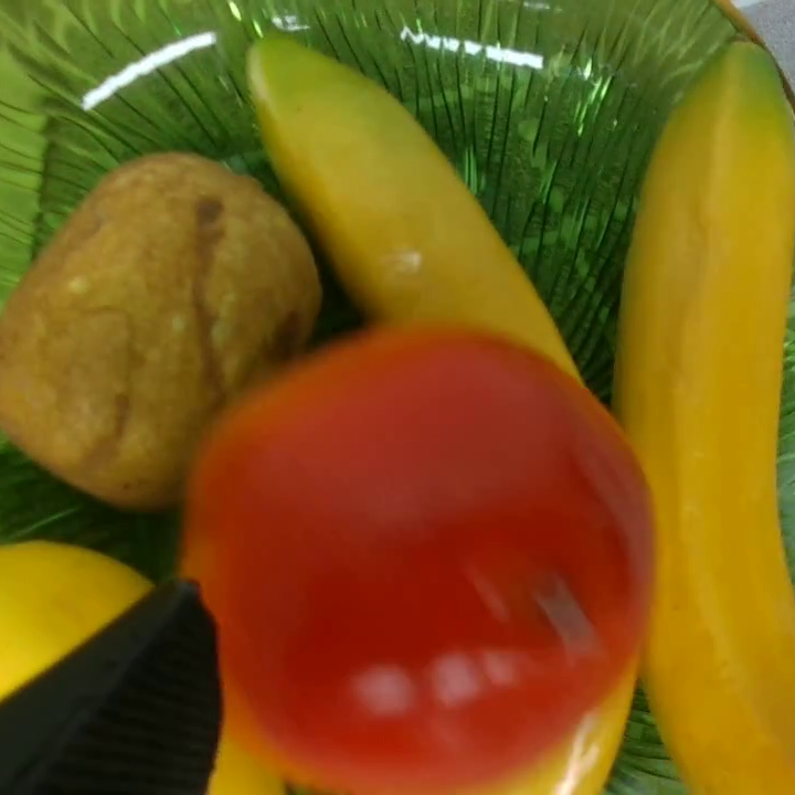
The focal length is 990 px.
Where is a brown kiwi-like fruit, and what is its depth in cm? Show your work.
Location: (138, 320)
Edges: (37, 464), (263, 189)
Size in the image = √((263 - 37)² + (464 - 189)²) = 356 px
True size ≈ 6.2 cm
Distance = focal length · true size / size in the image = 990 · 6.2 / 356 = 17.2 cm
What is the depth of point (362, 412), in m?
0.143
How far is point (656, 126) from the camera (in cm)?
22.4
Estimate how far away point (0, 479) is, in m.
0.195
